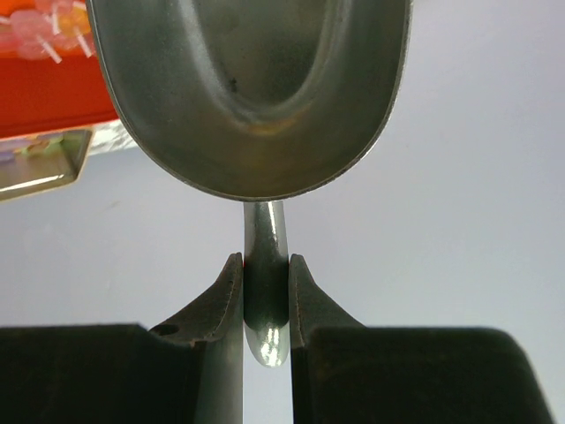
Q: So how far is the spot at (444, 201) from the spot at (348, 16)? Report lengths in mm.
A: 392 mm.
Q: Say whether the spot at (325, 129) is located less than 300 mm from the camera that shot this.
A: Yep.
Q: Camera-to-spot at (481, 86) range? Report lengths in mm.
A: 387 mm.
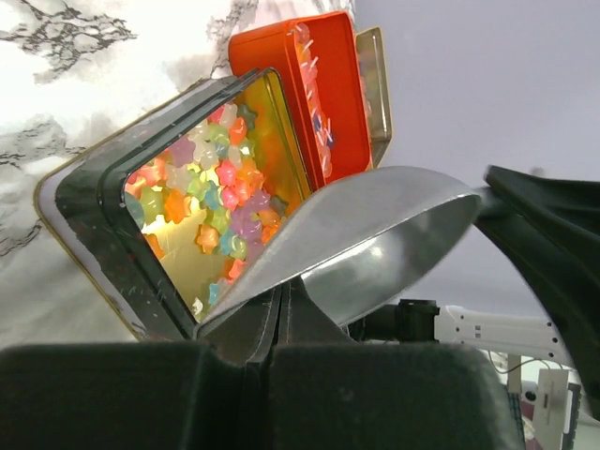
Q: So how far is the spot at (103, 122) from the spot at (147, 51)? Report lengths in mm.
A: 60 mm.
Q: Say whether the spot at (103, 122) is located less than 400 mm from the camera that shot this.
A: Yep.
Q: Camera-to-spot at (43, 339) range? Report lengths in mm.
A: 168 mm.
